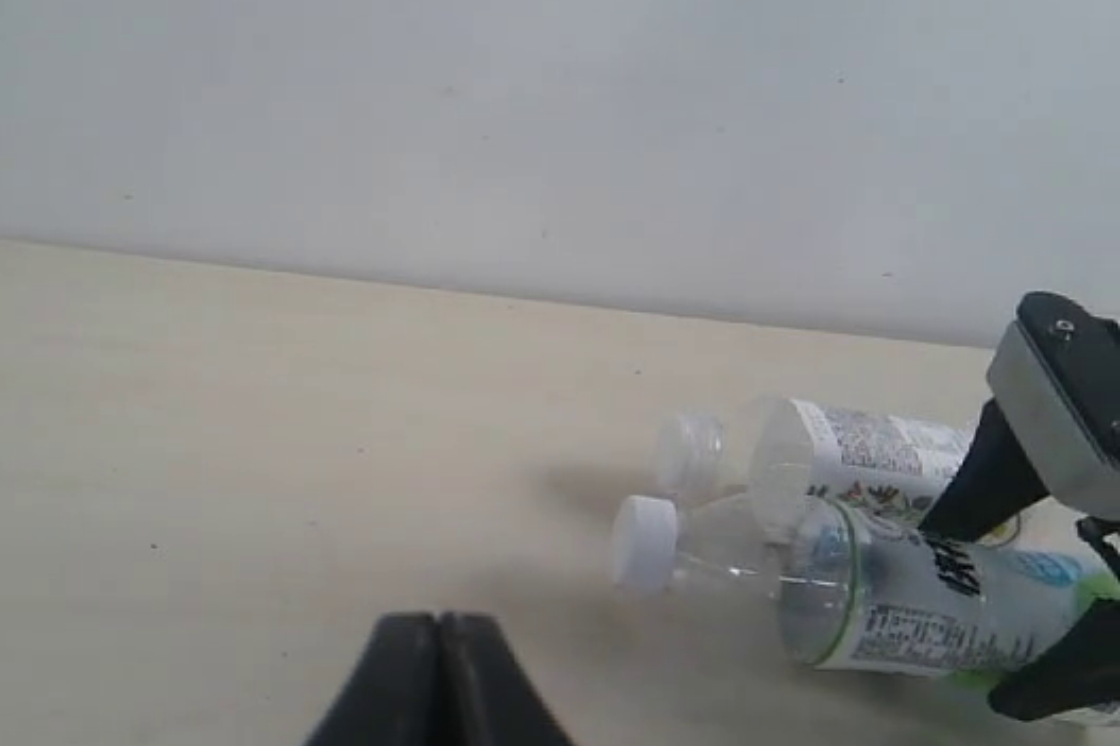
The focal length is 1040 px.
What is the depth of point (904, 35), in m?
0.607
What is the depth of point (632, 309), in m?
0.701
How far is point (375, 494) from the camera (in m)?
0.485
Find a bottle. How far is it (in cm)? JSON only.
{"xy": [861, 591], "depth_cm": 42.4}
